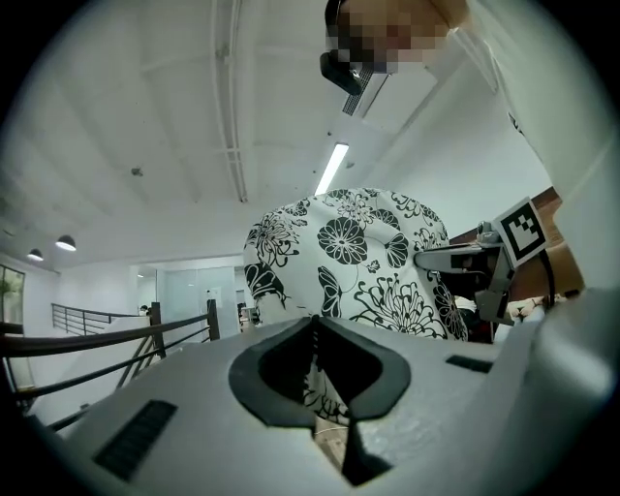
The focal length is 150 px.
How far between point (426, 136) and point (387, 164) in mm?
1059

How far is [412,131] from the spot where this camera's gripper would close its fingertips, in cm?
411.4

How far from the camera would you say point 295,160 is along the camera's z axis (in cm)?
257.0

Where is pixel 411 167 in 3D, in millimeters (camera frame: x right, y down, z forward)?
(2242, -1772, 2633)

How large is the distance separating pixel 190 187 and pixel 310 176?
287.6 cm

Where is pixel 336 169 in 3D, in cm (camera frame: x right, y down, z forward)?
(53.2, -158.2, 274.5)

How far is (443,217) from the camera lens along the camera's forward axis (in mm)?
2064

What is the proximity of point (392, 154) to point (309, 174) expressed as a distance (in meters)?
1.949

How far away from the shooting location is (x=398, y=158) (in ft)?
8.993

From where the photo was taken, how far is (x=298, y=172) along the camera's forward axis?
2746 millimetres

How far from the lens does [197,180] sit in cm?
273.5

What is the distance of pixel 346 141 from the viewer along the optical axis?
2445 mm

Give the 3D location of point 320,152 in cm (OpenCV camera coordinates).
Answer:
(18.7, -182.1, 253.5)

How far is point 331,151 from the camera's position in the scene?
2498 millimetres

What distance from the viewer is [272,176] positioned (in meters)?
2.889

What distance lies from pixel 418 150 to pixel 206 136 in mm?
4278

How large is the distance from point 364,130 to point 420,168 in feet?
4.625

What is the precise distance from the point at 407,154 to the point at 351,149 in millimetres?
1428

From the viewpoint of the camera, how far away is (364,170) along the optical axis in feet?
9.387
